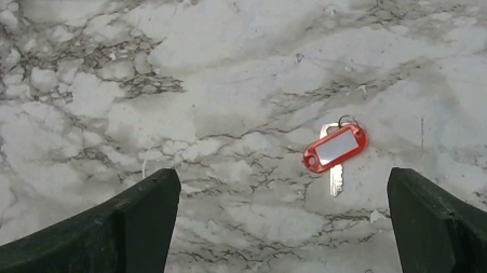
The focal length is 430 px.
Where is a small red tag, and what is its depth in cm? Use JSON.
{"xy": [347, 142], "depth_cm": 30.0}
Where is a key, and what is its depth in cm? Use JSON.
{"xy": [337, 171], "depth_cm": 30.1}
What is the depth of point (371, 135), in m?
0.300
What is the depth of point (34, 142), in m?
0.399
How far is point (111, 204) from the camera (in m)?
0.108
